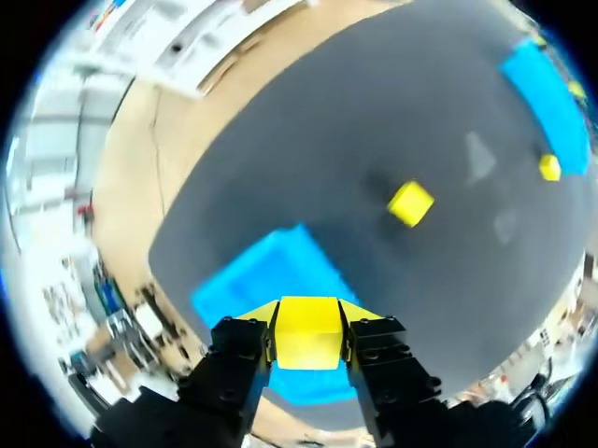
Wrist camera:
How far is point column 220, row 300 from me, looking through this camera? 244 mm
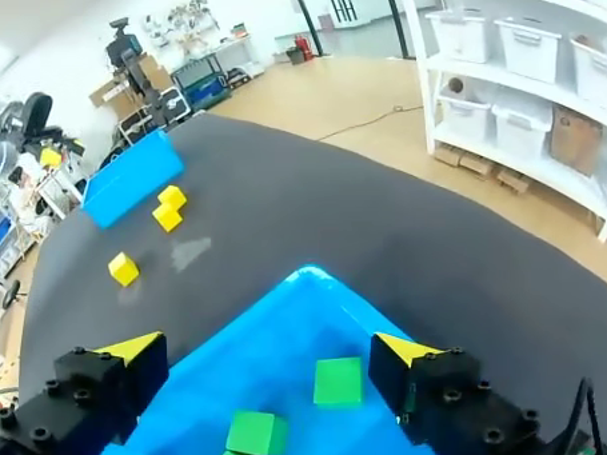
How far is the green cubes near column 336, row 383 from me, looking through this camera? 153 mm
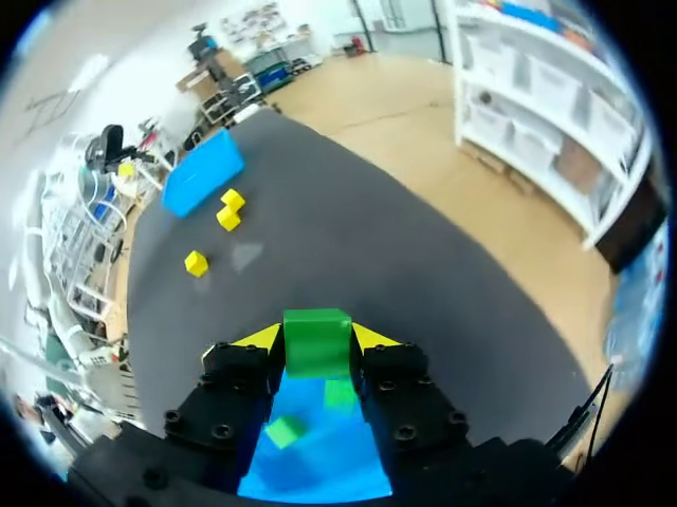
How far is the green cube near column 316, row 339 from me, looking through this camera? 101 mm
